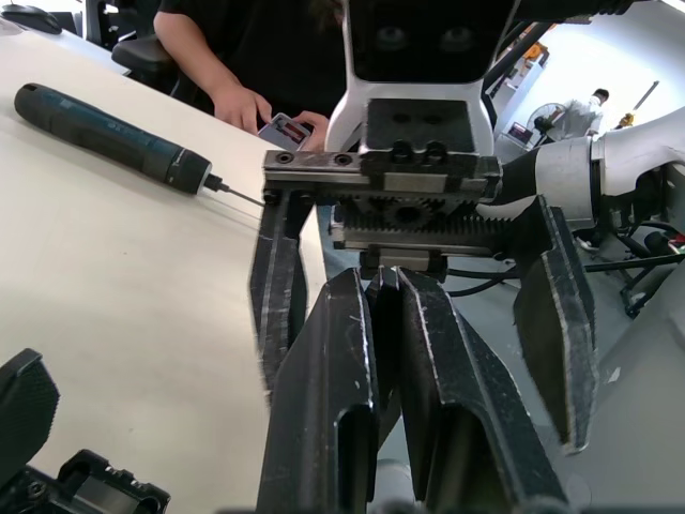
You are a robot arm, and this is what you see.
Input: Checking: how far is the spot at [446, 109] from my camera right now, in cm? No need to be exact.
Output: 12
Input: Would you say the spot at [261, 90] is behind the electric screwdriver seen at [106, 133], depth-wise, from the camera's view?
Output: Yes
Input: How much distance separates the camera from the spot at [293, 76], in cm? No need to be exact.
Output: 89
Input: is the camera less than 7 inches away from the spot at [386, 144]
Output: Yes
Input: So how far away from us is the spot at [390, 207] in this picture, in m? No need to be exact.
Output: 0.13
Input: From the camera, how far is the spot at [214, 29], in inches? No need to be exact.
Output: 34
